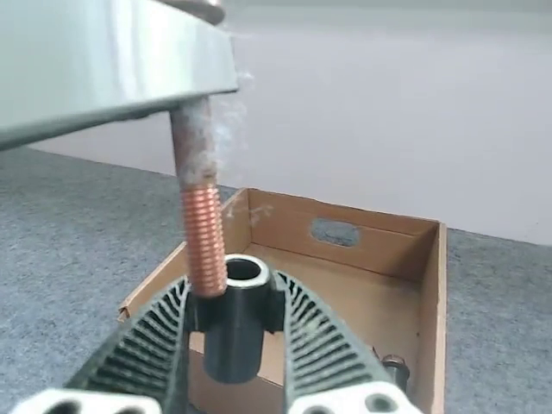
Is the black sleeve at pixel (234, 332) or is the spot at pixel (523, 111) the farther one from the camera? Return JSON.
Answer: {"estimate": "spot at pixel (523, 111)"}
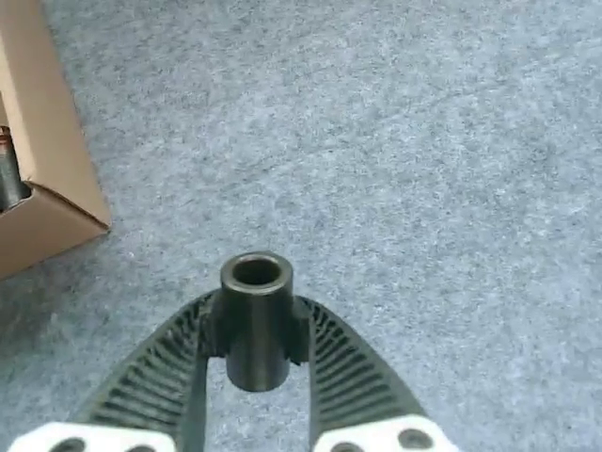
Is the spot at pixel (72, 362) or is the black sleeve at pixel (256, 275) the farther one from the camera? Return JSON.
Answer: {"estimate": "spot at pixel (72, 362)"}
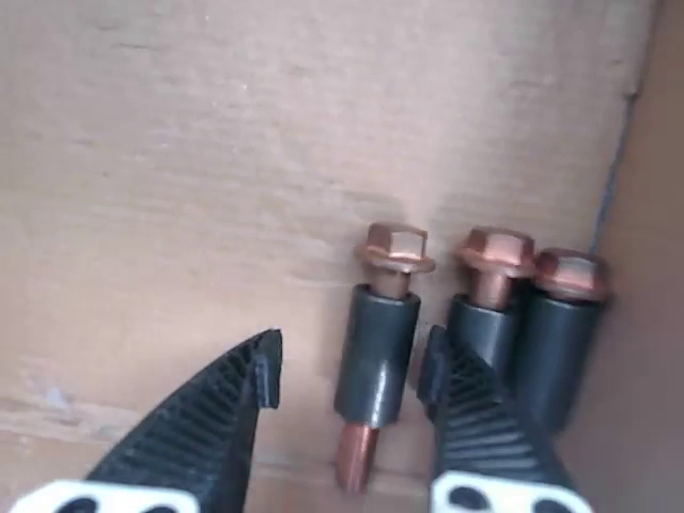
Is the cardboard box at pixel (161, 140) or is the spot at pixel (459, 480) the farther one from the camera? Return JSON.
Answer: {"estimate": "cardboard box at pixel (161, 140)"}
